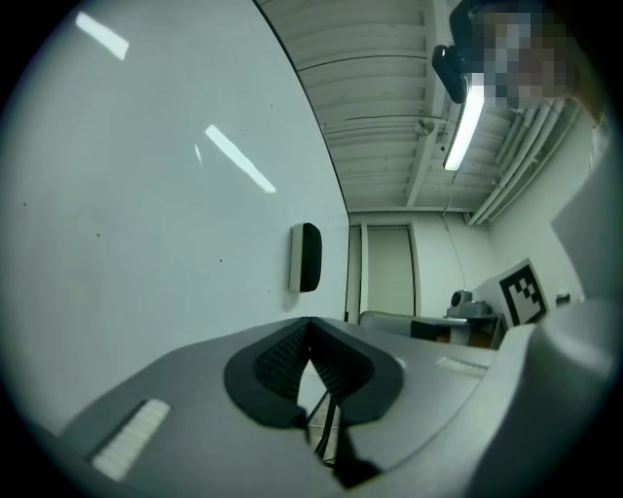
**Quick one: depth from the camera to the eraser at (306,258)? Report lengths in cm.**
21.5 cm.

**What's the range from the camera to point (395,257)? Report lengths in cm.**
188.5 cm.

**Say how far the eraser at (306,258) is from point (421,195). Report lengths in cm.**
232.6 cm.

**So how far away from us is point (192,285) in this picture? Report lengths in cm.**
9.0 cm.

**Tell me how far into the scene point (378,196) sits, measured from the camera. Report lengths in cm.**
199.5 cm.

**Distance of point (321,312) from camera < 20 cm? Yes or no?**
No.

